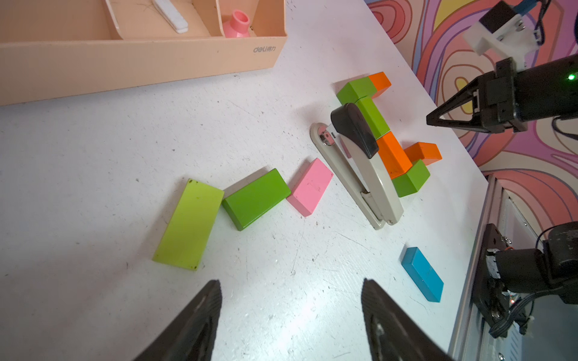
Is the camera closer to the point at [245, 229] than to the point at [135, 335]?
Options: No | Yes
No
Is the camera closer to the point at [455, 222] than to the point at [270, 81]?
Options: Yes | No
No
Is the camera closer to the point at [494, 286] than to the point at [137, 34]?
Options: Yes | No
No
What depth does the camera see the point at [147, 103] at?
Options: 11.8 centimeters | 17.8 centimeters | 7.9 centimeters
17.8 centimeters
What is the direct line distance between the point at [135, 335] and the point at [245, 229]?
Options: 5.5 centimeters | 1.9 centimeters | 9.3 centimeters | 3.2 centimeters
9.3 centimeters
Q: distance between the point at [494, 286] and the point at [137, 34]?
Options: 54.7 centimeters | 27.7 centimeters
54.7 centimeters
